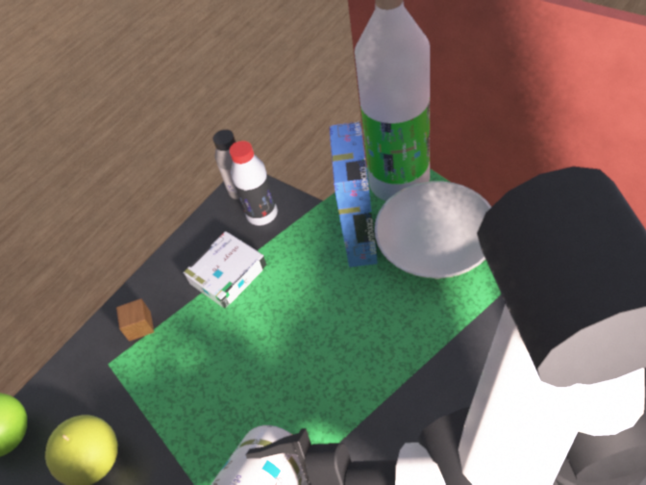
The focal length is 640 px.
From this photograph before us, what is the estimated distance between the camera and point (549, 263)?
374mm

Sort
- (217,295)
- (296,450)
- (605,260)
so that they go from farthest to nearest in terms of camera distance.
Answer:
(217,295)
(296,450)
(605,260)

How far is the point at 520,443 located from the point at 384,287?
40.9 centimetres

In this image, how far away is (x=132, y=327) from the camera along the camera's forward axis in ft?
2.694

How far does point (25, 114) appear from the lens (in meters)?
2.670

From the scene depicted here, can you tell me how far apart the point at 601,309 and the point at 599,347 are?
0.036 m

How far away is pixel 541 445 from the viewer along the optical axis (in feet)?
1.445

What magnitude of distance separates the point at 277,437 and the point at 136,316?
0.293 metres

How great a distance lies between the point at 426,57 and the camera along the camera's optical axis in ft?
2.445

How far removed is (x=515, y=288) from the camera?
15.49 inches

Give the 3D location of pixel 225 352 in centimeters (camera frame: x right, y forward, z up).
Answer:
(-12.4, 81.3, -14.0)

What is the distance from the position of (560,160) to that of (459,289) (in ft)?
1.240

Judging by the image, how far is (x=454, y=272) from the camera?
81.6cm

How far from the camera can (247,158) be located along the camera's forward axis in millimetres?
836

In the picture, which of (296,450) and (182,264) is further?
(182,264)

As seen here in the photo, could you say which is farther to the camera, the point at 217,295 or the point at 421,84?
the point at 217,295

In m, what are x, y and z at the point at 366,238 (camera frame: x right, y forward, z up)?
(0.055, 0.815, 0.005)
